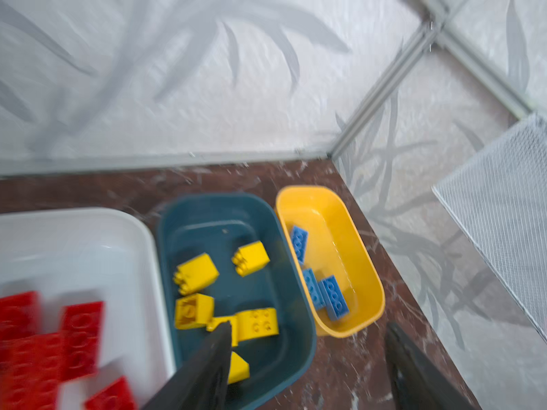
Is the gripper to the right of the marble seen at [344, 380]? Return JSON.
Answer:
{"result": false}
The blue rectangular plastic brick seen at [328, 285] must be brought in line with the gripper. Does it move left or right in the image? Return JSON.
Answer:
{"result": "left"}
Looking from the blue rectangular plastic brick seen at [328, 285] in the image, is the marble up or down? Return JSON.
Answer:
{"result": "down"}
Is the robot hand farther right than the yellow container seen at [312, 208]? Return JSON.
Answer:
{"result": false}
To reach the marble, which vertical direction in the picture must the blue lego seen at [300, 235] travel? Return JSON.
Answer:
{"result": "down"}
